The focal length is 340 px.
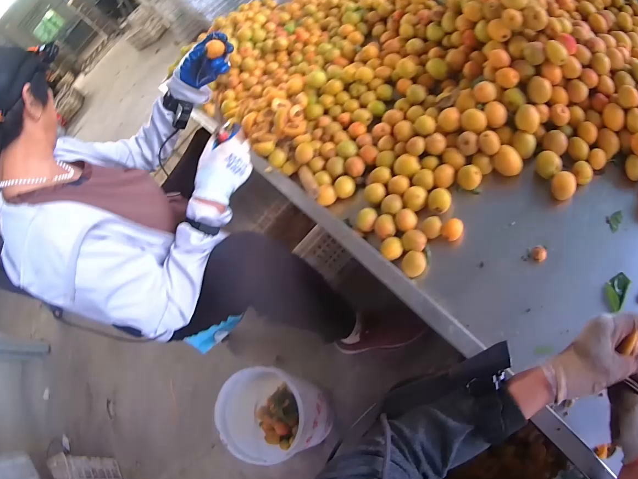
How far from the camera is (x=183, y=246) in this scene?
557 millimetres

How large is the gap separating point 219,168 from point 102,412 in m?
1.47

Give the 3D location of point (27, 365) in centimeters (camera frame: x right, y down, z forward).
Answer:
(-189.9, 89.5, 150.6)

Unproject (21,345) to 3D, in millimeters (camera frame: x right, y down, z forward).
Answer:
(-1955, 764, 1527)

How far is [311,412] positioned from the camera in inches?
28.16

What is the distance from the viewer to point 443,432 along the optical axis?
293mm

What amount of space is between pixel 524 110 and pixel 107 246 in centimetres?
73.7

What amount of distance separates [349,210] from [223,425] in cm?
62.7

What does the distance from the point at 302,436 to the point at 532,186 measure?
68.1cm

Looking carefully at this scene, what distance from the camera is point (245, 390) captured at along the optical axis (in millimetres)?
812

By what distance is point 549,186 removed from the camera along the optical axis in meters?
0.46

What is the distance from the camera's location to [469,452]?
28.8 cm

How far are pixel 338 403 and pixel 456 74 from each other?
94.2cm

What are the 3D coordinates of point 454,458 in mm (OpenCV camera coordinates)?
(153, 235, 287)

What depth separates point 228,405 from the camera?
0.78 meters

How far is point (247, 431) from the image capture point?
0.80 metres

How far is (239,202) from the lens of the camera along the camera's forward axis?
3.741 ft
